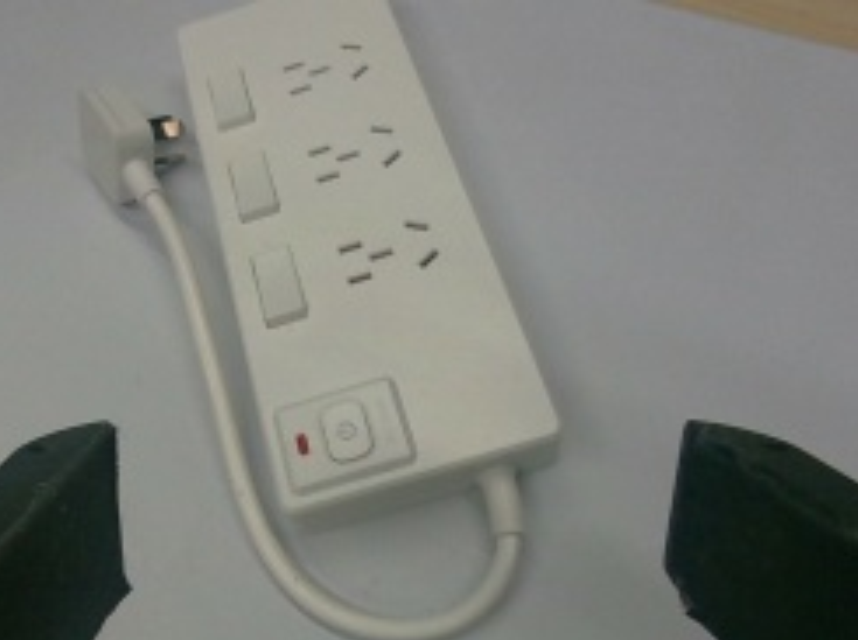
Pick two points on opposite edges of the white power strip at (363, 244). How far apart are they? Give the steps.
Physical size ~ 8.2 cm
Edge pixels: (233, 277), (475, 217)
Size in pixels = sqrt((475 - 233)**2 + (277 - 217)**2) = 249 px
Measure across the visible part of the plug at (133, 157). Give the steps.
Physical size ~ 3.7 cm
Edge pixels: (133, 103), (133, 201)
Size in pixels = 201 - 103 = 98 px
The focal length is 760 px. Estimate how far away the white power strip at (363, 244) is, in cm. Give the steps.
Depth = focal length * physical size / size in pixels = 760 * 8.2 / 249 = 25.0 cm
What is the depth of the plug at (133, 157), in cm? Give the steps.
Depth = focal length * physical size / size in pixels = 760 * 3.7 / 98 = 28.7 cm
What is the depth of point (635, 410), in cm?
24.0
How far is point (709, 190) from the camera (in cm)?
26.5
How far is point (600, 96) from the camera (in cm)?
28.8
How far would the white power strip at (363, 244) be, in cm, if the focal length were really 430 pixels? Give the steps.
Depth = focal length * physical size / size in pixels = 430 * 8.2 / 249 = 14.2 cm
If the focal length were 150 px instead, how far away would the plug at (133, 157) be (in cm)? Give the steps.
Depth = focal length * physical size / size in pixels = 150 * 3.7 / 98 = 5.7 cm
